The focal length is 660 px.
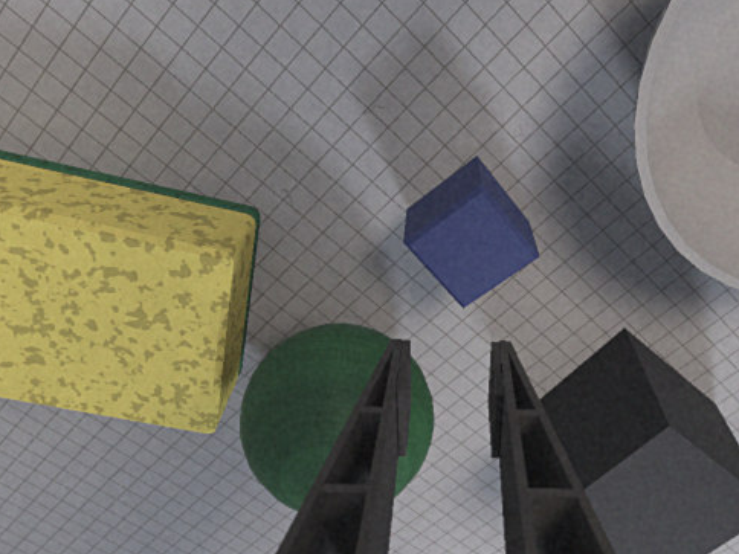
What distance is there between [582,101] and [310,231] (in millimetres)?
101

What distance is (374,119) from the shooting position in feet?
0.708

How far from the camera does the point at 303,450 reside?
0.658ft

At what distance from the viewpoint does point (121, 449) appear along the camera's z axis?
11.54 inches

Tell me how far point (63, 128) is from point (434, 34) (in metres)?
0.123

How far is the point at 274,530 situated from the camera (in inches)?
12.22

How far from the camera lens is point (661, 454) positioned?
0.651 feet

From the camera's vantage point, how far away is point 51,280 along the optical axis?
0.210 meters

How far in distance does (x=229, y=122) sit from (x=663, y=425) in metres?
0.168

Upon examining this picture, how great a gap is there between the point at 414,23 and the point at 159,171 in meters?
0.098

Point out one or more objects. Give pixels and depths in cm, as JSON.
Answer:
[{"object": "ball", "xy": [318, 406], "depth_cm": 20.1}, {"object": "sponge", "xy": [45, 280], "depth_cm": 21.0}, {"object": "block", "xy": [469, 234], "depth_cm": 19.8}]

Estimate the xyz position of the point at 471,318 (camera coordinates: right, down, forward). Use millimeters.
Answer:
(39, 16, 247)

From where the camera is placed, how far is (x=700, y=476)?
0.661 feet

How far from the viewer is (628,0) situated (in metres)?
0.191

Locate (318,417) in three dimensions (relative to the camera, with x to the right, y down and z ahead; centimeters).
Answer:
(-1.5, 4.2, 20.0)
